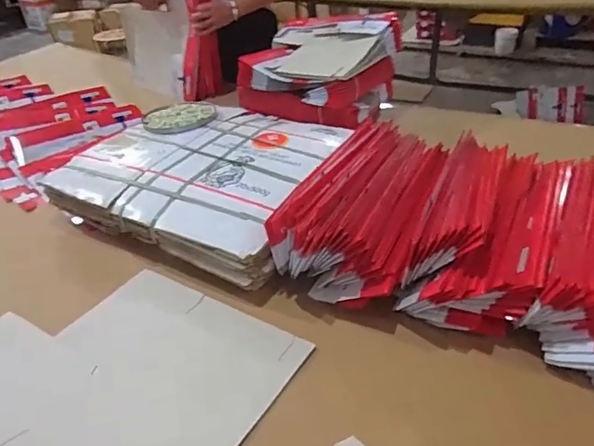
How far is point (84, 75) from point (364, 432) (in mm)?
1891

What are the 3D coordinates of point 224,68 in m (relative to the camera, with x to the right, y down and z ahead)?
(-0.285, -0.610, 1.896)

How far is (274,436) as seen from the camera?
569mm

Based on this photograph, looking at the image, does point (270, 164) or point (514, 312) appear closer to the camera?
point (514, 312)

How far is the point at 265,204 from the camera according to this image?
80.4cm

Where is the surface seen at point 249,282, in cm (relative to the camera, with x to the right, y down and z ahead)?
(-7.6, 9.5, 76.2)

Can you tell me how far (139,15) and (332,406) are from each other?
144.8 centimetres

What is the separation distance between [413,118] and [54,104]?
1.005 meters

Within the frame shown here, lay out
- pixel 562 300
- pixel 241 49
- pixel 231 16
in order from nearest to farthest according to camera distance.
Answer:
pixel 562 300
pixel 231 16
pixel 241 49

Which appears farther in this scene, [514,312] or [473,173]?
[473,173]

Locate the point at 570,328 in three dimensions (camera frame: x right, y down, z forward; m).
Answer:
(0.358, 0.138, 0.628)

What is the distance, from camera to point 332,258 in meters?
0.715

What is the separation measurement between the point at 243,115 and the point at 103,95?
1.801 ft

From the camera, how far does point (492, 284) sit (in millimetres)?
633

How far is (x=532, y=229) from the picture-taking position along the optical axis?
0.716 m

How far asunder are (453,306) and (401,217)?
0.480 feet

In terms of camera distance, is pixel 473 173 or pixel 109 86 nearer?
pixel 473 173

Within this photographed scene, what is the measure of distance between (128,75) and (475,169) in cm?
167.3

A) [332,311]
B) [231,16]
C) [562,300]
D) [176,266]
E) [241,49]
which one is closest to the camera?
[562,300]

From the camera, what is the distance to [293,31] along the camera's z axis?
1398 millimetres

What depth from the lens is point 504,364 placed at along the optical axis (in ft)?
2.122

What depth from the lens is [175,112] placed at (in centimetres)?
113.0

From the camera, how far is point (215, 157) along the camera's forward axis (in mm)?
940
